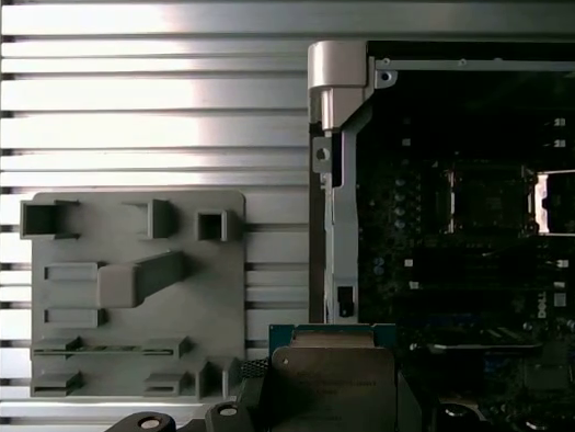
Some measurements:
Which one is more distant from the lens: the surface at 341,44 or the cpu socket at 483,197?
the cpu socket at 483,197
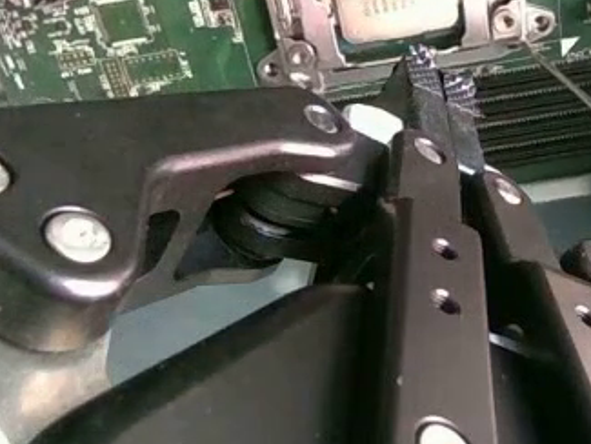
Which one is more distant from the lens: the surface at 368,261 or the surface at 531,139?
the surface at 531,139
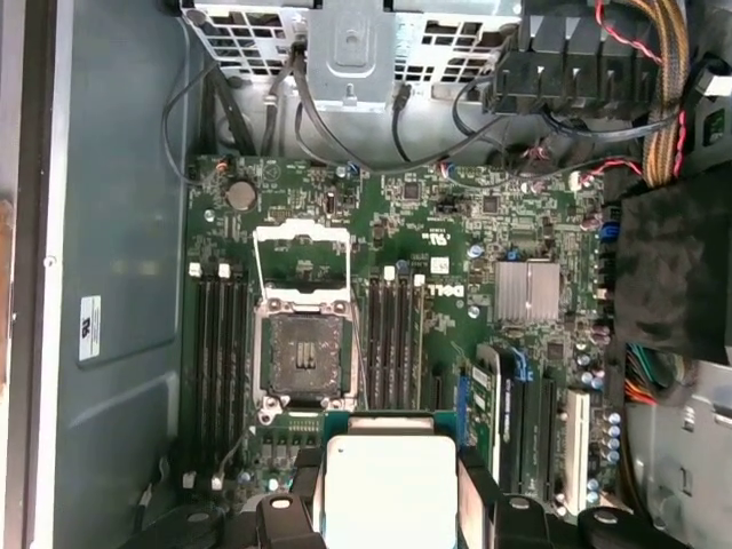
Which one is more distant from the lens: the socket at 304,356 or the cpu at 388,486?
the socket
